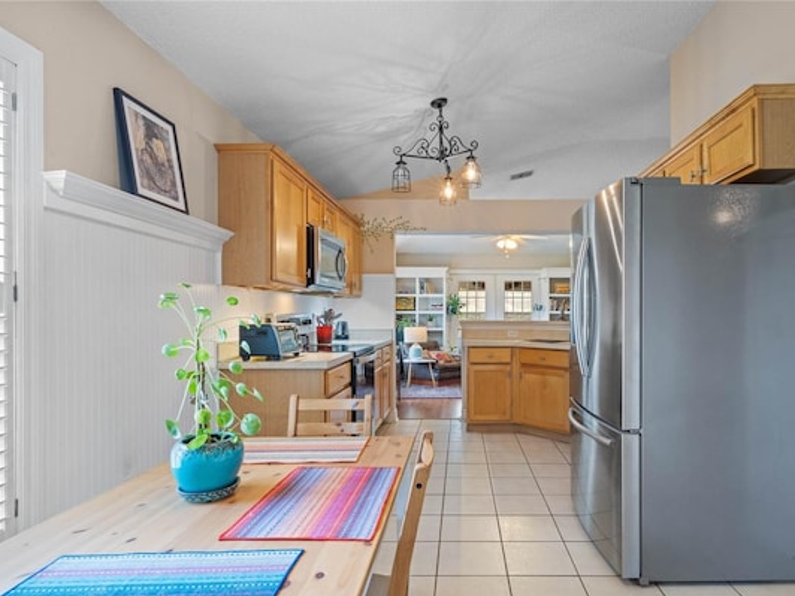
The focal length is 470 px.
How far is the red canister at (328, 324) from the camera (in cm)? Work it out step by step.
Endpoints: (332, 308), (319, 344)
Actual size ≈ 38.7 cm
Apparent size = √((332 − 319)² + (344 − 308)²) = 38 px
Distance = focal length × actual size ÷ apparent size = 470 × 38.7 ÷ 38 = 478.7 cm
